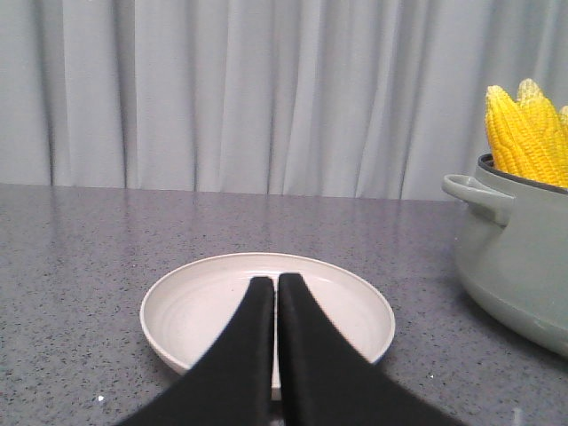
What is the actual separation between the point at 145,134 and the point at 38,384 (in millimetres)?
509

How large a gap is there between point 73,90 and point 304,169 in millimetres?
404

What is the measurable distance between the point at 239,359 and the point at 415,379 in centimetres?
28.2

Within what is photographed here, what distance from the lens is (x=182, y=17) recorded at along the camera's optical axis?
0.71m

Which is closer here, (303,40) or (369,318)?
(369,318)

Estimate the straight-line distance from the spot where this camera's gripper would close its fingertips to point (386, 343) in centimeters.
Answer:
21.7

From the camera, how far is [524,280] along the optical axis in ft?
1.11

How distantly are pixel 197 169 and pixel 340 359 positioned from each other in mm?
725

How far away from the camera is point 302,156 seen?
765 mm

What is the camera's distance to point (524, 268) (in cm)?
33.7

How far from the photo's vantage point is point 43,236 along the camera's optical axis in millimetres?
540

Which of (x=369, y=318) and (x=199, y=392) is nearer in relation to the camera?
(x=199, y=392)

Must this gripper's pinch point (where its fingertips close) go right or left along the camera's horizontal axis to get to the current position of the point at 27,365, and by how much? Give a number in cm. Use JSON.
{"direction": "left", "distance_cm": 17.3}

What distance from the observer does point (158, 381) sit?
299 millimetres

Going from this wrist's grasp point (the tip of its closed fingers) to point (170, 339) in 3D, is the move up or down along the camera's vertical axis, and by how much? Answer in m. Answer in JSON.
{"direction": "down", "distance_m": 0.077}

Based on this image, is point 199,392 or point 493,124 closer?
point 199,392

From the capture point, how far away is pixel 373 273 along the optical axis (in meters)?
0.48

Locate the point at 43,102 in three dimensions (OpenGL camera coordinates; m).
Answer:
(-0.383, 0.155, -0.735)

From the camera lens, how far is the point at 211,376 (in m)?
0.07

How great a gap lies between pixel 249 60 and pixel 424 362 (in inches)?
21.29

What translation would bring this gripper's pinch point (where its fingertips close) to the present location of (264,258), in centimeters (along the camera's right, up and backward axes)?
(-1.1, -3.4, -32.4)

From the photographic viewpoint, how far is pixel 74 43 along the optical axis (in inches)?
27.29

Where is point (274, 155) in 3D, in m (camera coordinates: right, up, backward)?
(0.001, 0.071, -0.782)

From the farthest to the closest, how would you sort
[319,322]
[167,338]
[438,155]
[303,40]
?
[438,155] > [303,40] > [167,338] > [319,322]

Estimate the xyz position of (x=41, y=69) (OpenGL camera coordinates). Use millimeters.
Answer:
(-382, 206, -724)

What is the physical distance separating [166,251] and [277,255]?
0.14 metres

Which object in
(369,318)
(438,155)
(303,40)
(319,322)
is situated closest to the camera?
(319,322)
